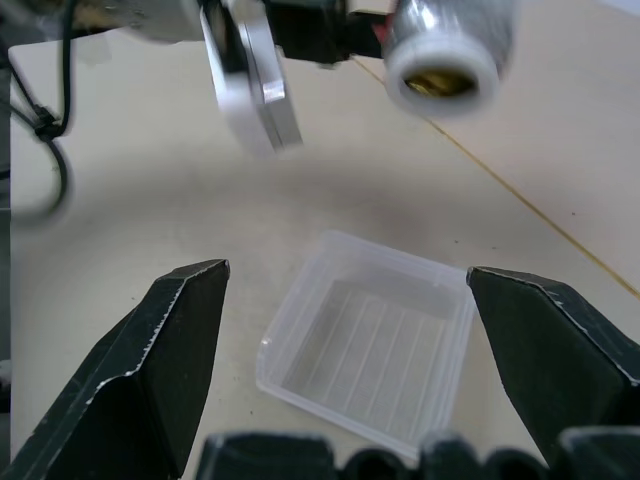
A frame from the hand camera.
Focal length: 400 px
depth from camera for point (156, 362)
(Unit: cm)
6.1 centimetres
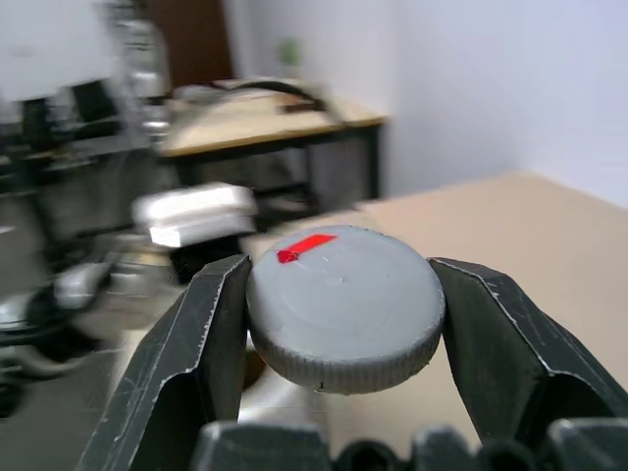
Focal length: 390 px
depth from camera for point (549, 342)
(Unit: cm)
6.3 centimetres
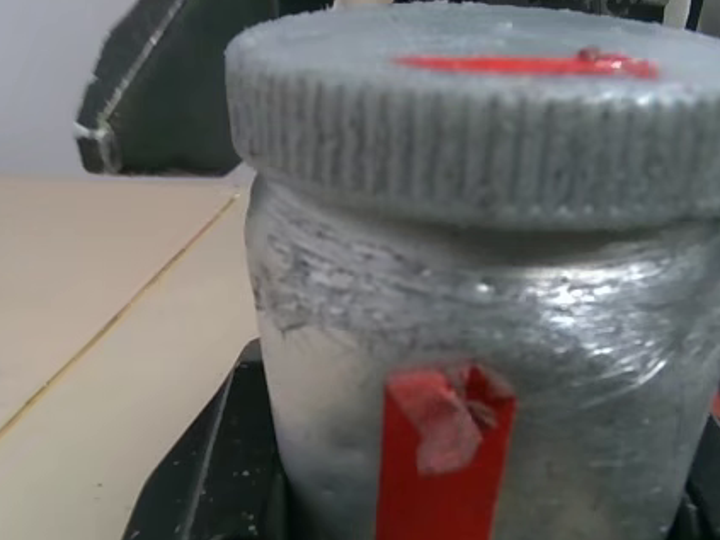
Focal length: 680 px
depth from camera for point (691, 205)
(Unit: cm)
5.1 centimetres
